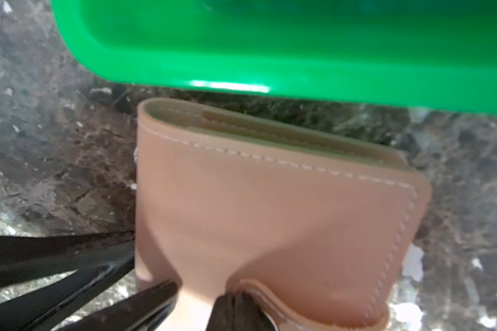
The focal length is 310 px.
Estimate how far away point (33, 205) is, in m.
0.130
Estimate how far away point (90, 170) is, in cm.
11.5
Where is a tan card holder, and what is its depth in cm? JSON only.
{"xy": [284, 212], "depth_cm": 7.9}
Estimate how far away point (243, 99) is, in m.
0.090
